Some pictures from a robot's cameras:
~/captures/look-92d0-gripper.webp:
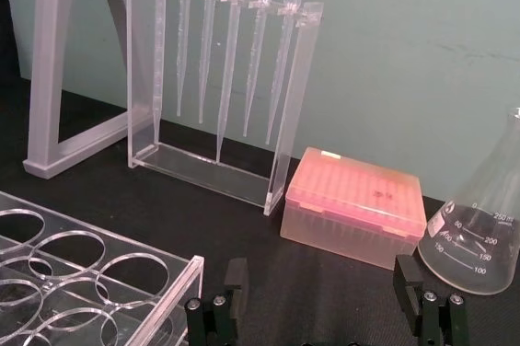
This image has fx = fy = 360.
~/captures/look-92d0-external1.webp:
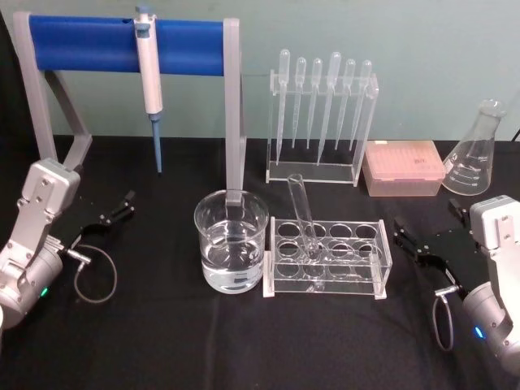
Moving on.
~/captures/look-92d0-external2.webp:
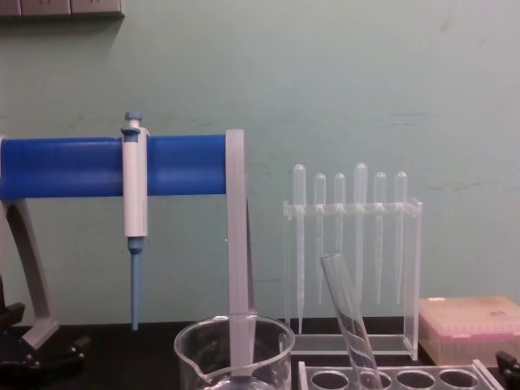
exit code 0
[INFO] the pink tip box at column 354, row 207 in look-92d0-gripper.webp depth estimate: 29 cm.
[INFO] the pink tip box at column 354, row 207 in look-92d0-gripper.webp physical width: 11 cm.
